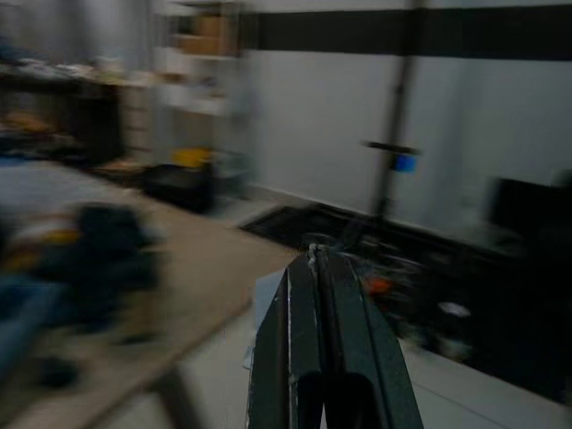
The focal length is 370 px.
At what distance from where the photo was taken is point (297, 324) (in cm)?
7.4

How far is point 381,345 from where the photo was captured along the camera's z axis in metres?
0.073

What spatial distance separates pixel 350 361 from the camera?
0.068 meters

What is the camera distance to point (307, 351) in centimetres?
6.9

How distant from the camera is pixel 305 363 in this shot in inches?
2.65

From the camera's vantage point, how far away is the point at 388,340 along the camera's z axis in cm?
7.5

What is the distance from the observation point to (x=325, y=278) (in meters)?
0.086
